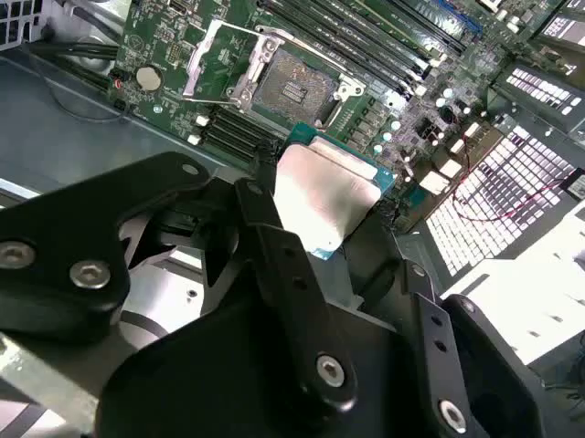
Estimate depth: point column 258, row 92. In camera coordinates, point column 258, row 92 has a depth of 12.2 inches.
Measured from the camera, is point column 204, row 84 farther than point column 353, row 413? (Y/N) Y
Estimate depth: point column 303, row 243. In camera coordinates, point column 303, row 243 has a depth of 6.3 inches.
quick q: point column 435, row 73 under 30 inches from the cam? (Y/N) Y
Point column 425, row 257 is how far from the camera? From the viewpoint of this photo, point column 425, row 257 is 12.3 inches away.
